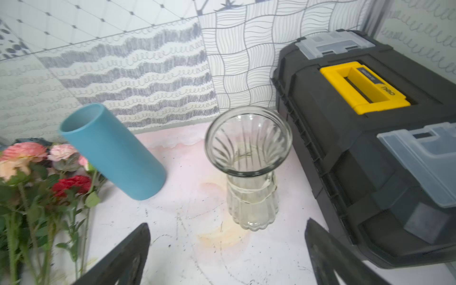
- the tall blue vase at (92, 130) distance from fingertips: 10.5 in
- claw tip to the black toolbox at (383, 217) distance: 6.9 in
